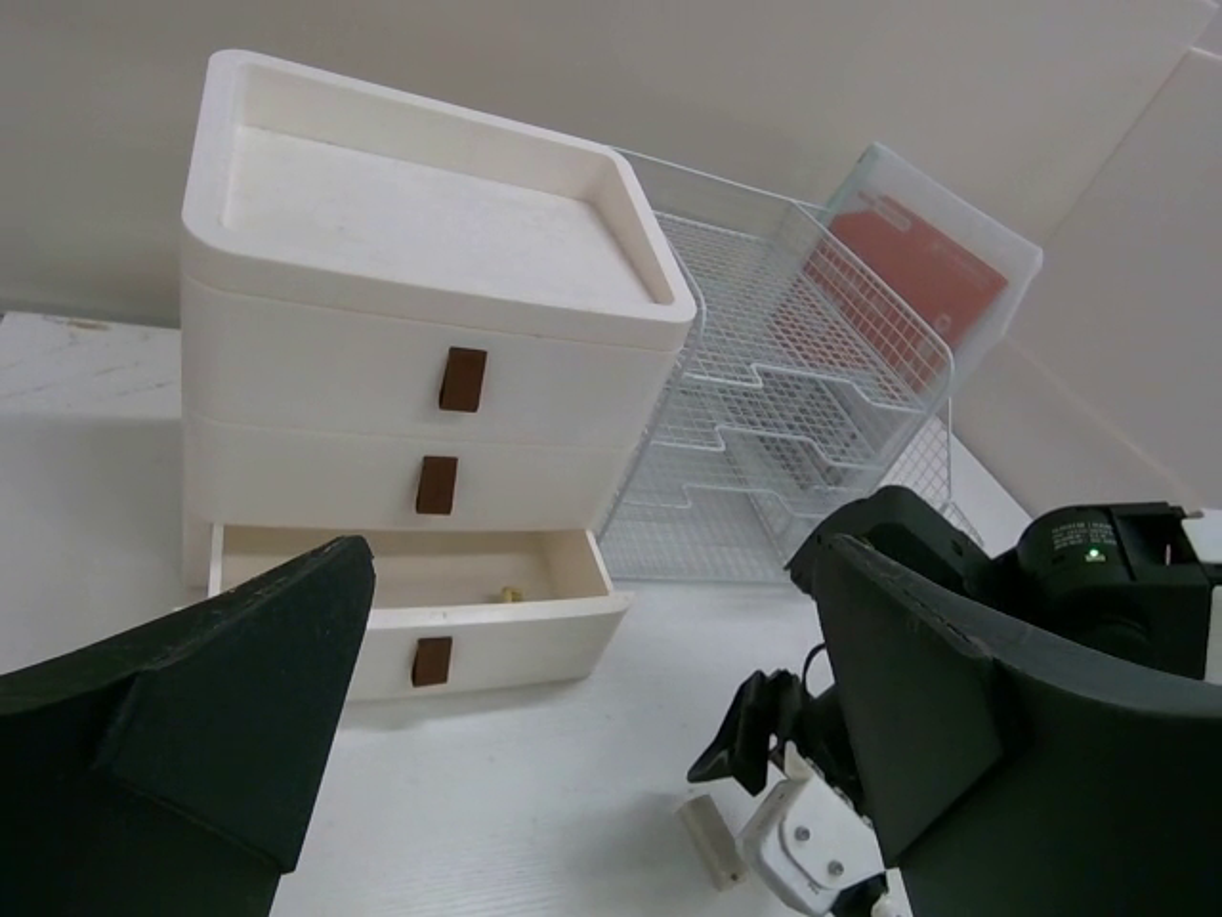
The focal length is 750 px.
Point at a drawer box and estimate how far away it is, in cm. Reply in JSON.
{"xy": [252, 476], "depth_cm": 41.2}
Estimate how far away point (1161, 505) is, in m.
0.340
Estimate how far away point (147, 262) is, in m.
0.652
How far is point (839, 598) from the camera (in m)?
0.134
